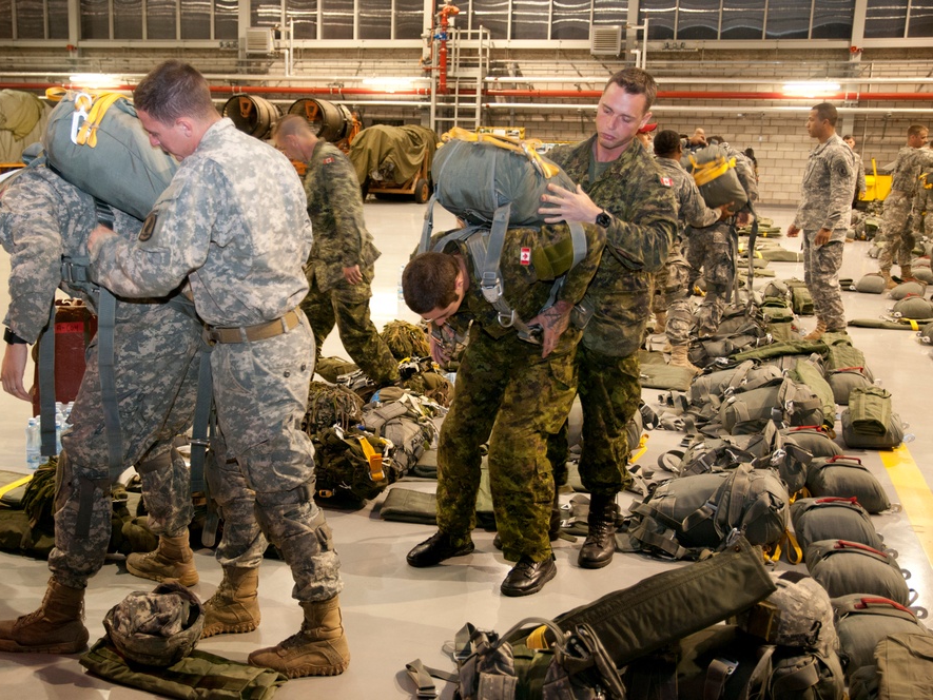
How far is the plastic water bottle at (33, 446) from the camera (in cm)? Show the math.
Endpoints: (32, 417), (34, 469)
Real span ≈ 29.7 cm
Span in the image = √((34 - 32)² + (469 - 417)²) = 52 px
Focal length ≈ 920 px
Distance from the camera = focal length · real span / span in the image = 920 · 29.7 / 52 = 525.5 cm
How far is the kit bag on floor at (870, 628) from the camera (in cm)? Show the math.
Endpoints: (844, 673), (927, 628)
Real span ≈ 31.9 cm
Span in the image = √((927 - 844)² + (673 - 628)²) = 94 px
Distance from the camera = focal length · real span / span in the image = 920 · 31.9 / 94 = 312.2 cm
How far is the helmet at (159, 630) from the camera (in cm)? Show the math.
Endpoints: (102, 621), (203, 621)
Real span ≈ 33.9 cm
Span in the image = 203 - 102 = 101 px
Distance from the camera = focal length · real span / span in the image = 920 · 33.9 / 101 = 308.8 cm
